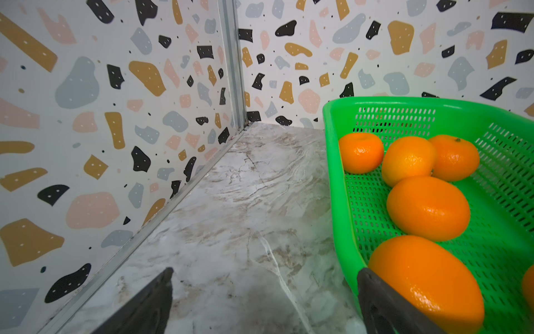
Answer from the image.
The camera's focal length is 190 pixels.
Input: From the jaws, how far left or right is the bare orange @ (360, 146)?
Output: 0.15 m right.
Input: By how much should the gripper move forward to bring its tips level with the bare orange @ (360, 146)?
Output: 0.22 m.
